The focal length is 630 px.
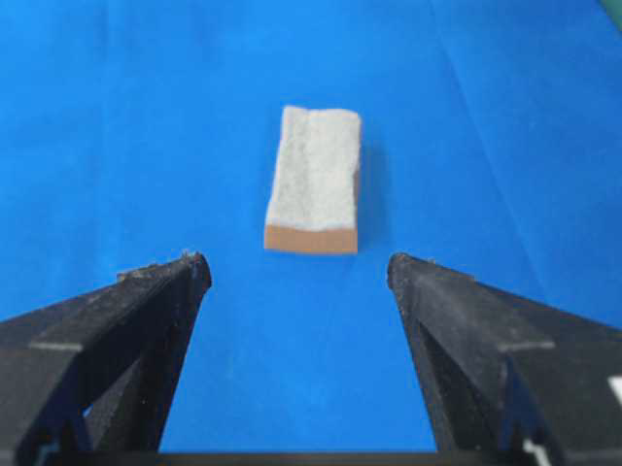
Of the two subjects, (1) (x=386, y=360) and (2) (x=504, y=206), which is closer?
(1) (x=386, y=360)

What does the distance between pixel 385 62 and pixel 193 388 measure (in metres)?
0.317

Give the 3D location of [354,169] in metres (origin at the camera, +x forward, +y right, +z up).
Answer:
(0.417, 0.031, 0.048)

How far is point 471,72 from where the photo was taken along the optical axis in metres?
0.518

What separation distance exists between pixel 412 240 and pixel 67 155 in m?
0.249

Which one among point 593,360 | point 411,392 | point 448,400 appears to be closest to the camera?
point 593,360

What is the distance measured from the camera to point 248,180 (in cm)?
43.9

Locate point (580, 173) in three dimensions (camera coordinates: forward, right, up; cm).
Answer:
(45.1, 19.6, 4.9)

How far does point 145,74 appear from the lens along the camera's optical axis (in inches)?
19.91

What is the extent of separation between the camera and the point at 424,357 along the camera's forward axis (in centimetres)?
13.9

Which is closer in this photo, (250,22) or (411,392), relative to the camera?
(411,392)

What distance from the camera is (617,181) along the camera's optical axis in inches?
17.59

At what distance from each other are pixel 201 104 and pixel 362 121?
0.406ft

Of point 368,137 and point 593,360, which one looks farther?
point 368,137

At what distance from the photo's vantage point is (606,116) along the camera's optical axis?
1.600 ft

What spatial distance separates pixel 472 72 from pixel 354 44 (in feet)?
0.335

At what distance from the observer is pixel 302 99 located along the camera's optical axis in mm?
492

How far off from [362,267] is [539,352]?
31.1 centimetres

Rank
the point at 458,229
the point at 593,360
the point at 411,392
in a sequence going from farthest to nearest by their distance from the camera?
the point at 458,229
the point at 411,392
the point at 593,360

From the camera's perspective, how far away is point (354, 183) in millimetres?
411

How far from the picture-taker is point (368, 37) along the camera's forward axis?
54.4 cm

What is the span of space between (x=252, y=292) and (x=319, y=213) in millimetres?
64

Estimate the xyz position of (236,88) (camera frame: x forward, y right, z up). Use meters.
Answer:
(0.498, -0.055, 0.121)
